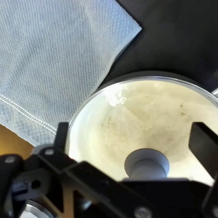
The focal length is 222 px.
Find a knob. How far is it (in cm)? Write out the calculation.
Position in the image: (148, 163)
Endpoints: (124, 164), (169, 164)
Apparent size = 169 − 124 = 45 px
True size ≈ 6.4 cm
Distance from the camera = focal length × true size ÷ apparent size = 222 × 6.4 ÷ 45 = 31.6 cm
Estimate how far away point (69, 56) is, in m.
0.383
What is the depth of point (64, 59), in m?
0.388
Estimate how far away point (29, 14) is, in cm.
36.8
